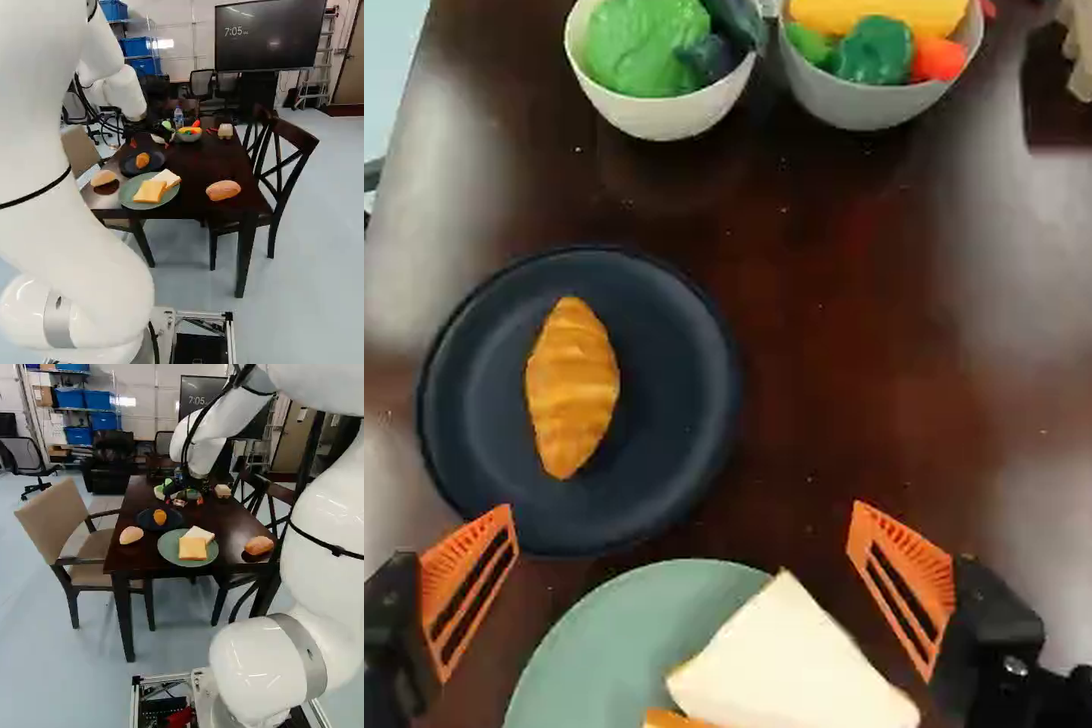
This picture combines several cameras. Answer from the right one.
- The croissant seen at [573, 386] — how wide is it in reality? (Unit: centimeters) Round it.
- 7cm
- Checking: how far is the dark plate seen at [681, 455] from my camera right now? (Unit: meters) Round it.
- 0.33m
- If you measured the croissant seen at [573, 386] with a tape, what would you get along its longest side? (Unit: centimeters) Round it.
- 14cm
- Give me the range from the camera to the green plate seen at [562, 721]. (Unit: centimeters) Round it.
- 29cm
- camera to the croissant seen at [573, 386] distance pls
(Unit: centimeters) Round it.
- 30cm
